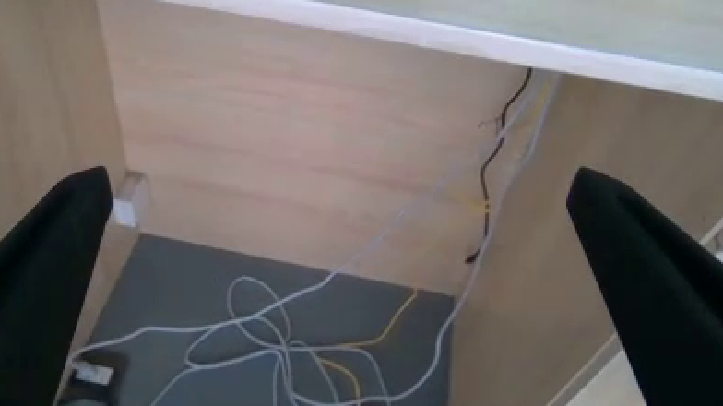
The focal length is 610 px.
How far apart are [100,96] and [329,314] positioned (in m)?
0.64

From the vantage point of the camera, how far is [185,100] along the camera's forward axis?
1.04 meters

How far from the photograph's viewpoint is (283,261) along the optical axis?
1.36 metres

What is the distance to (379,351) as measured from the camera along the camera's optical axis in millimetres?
1266

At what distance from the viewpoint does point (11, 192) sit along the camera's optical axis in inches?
31.04

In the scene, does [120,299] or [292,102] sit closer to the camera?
[292,102]

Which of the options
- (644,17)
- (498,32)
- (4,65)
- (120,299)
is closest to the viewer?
(498,32)

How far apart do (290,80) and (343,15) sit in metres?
0.65

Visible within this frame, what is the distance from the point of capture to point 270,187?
3.890ft

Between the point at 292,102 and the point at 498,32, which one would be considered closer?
the point at 498,32

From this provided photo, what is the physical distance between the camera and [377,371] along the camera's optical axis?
1.24m

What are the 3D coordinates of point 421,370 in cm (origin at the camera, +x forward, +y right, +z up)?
(125.0, 11.8, -34.0)

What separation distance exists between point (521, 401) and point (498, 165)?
1.306ft

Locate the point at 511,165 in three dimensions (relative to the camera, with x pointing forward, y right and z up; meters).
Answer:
(1.054, 0.249, 0.063)

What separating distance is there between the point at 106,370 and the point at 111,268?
212mm

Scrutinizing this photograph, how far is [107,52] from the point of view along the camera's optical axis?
97.8cm

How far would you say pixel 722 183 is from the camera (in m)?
0.52

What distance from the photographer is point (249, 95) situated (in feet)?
3.36

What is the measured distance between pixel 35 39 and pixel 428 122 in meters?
0.61

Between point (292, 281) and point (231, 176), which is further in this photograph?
point (292, 281)

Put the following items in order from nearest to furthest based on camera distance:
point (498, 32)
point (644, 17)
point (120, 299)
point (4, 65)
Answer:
point (498, 32), point (644, 17), point (4, 65), point (120, 299)

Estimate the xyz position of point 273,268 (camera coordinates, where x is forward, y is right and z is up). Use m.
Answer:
(1.350, -0.200, -0.147)

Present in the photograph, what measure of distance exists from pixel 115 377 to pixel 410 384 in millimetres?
592
